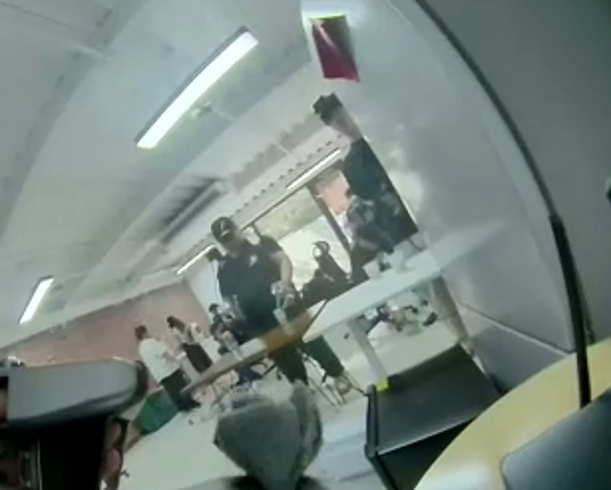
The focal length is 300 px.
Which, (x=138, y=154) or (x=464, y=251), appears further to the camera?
(x=138, y=154)

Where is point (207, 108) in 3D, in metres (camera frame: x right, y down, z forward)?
(-0.998, -1.478, 3.112)

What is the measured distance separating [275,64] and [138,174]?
6.416 feet

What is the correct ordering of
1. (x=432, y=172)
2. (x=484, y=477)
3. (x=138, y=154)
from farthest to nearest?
1. (x=138, y=154)
2. (x=432, y=172)
3. (x=484, y=477)

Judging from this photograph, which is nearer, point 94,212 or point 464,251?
point 464,251

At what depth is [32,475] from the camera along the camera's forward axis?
4.16 inches

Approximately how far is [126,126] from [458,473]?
10.900 feet

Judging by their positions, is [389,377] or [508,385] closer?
[508,385]

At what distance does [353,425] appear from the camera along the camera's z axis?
1315 mm

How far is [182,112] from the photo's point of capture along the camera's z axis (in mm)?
2319

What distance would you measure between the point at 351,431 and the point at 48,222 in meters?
3.630

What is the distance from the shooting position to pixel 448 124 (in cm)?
47.1

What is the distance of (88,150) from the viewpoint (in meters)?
2.493

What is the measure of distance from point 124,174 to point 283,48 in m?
2.167

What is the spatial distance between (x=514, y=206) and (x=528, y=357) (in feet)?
1.124

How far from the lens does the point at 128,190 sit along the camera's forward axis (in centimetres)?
339.8

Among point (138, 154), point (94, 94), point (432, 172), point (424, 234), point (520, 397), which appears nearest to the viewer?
point (520, 397)

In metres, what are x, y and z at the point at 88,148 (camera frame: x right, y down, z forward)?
(-1.977, -1.004, 2.476)

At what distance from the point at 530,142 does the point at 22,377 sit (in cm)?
58.8

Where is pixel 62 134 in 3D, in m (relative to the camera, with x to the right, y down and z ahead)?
(-1.984, -1.045, 2.131)

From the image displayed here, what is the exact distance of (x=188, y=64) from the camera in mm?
2516

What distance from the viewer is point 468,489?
0.230m

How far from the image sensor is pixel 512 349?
588 millimetres
